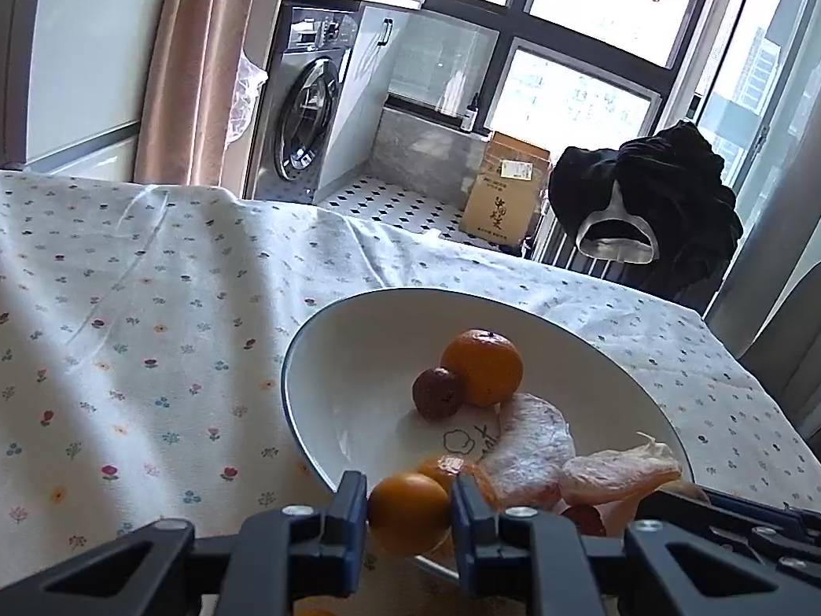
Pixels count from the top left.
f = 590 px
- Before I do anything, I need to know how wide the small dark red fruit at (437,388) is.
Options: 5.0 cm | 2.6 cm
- 2.6 cm
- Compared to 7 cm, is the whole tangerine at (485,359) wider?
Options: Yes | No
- No
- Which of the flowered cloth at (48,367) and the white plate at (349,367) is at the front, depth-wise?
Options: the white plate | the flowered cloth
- the flowered cloth
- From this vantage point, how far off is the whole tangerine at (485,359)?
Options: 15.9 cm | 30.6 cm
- 30.6 cm
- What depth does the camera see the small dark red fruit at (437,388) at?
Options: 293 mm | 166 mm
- 293 mm
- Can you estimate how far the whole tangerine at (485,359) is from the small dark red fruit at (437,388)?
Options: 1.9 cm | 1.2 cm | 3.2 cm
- 3.2 cm
